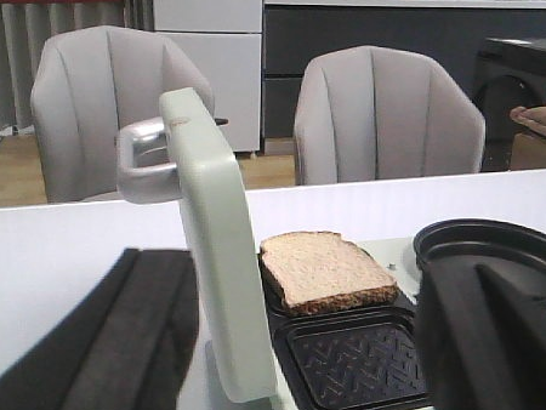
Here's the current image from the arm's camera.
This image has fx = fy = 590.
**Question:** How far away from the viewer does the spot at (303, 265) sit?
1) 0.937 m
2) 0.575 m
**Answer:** 2)

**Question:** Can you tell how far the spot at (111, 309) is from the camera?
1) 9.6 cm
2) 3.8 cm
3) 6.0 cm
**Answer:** 1)

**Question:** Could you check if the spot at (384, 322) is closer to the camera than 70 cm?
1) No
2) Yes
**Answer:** 2)

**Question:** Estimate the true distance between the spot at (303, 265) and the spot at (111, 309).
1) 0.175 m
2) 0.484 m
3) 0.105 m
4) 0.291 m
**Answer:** 2)

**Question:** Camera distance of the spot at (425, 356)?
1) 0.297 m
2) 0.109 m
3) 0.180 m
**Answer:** 2)

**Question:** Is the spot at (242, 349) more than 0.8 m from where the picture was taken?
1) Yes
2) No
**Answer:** 2)

